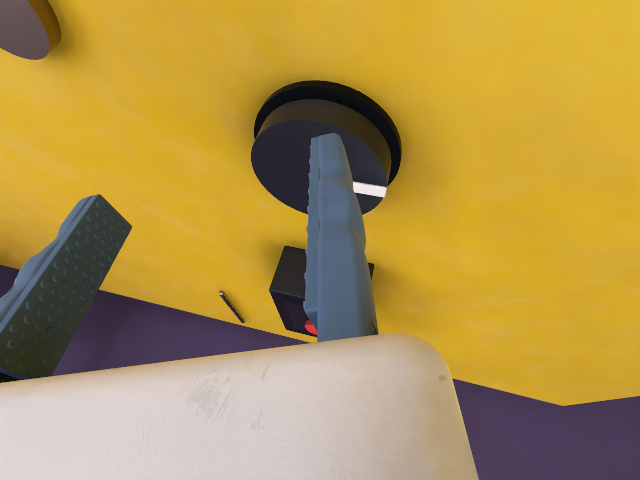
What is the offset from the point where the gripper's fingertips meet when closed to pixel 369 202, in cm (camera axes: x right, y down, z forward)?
(3.1, 0.9, 6.5)

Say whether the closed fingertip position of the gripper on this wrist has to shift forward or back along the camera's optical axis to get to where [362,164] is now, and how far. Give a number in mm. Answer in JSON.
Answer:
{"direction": "forward", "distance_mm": 39}

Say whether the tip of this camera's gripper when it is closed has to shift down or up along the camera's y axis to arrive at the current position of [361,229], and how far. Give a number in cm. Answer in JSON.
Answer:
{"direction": "down", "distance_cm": 2.9}

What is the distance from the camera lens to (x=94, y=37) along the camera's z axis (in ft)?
0.58

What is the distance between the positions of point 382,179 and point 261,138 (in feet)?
0.22

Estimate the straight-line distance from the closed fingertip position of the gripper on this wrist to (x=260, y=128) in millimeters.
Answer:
78

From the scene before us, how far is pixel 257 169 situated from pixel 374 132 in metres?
0.07

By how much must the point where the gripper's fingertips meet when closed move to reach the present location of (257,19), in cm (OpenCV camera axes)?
(-2.7, -6.6, 1.3)

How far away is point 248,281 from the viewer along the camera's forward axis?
0.44 meters

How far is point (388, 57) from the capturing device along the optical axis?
14.6cm

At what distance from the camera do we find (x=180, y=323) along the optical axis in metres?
1.00

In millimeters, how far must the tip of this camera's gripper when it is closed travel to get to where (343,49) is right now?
57

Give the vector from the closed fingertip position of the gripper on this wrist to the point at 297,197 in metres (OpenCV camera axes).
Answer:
(-0.013, 0.004, 0.079)

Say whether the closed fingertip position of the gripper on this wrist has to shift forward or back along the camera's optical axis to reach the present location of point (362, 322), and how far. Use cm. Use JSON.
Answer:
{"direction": "back", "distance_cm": 6.5}

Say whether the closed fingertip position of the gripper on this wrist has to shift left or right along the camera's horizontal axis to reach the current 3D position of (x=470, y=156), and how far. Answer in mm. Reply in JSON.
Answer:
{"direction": "right", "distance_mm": 84}

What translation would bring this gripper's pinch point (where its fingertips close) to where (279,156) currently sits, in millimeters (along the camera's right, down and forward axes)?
(-21, -15, 50)

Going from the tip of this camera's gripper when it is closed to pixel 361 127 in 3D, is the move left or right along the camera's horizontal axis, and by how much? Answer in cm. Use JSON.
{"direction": "right", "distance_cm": 2.2}

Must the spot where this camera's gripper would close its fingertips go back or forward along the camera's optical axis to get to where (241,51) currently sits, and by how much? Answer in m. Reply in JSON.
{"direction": "forward", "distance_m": 0.028}

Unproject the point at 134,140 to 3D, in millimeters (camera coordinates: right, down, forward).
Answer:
(-137, -73, 243)

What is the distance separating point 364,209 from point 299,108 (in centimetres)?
7.3
